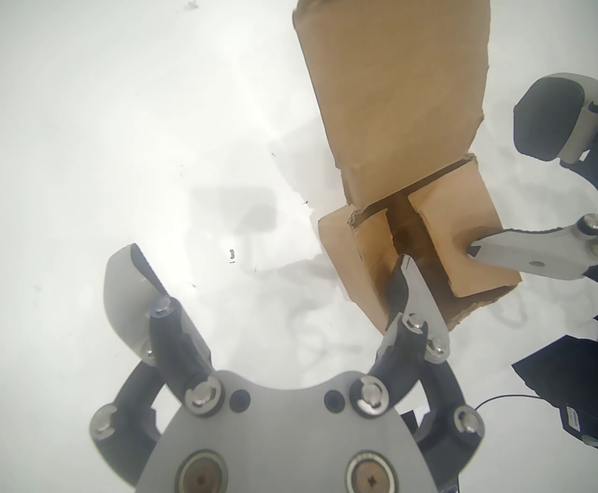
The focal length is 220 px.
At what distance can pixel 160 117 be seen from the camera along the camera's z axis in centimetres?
18.1

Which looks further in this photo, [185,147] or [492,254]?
[185,147]

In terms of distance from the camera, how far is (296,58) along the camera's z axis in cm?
17.9

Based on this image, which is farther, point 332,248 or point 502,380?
point 502,380

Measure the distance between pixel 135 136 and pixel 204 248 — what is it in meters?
0.111

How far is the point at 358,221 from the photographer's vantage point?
11.5 cm

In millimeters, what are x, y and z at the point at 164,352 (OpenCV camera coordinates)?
(-38, 32, 66)

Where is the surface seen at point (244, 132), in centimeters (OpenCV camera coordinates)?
(-3.9, -9.5, 18.4)

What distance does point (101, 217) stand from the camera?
18.7cm

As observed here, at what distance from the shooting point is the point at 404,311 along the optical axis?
8.7 centimetres

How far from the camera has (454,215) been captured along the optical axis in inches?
4.63

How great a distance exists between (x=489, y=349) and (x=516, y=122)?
208mm

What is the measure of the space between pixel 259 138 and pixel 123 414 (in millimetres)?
188

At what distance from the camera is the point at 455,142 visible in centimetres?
9.8

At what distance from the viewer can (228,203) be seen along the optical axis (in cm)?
18.9

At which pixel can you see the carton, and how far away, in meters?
[466, 209], 0.116 meters

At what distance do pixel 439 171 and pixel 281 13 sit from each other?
18.7cm

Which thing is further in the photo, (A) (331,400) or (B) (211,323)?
(B) (211,323)
